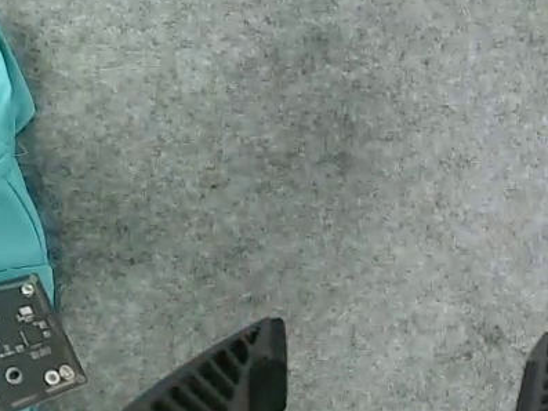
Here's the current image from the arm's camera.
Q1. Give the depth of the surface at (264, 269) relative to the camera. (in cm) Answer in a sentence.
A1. The camera is separated from the surface at (264, 269) by 31.9 centimetres.

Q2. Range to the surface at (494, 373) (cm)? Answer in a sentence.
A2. Seen from the camera, the surface at (494, 373) lies at a depth of 32.9 centimetres.

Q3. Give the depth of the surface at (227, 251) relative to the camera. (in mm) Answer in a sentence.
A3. The surface at (227, 251) has a depth from the camera of 318 millimetres.

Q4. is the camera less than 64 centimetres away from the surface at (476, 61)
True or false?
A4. true

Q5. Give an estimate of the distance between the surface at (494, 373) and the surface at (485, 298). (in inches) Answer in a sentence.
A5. A straight line from the surface at (494, 373) to the surface at (485, 298) would be 1.6 inches long.

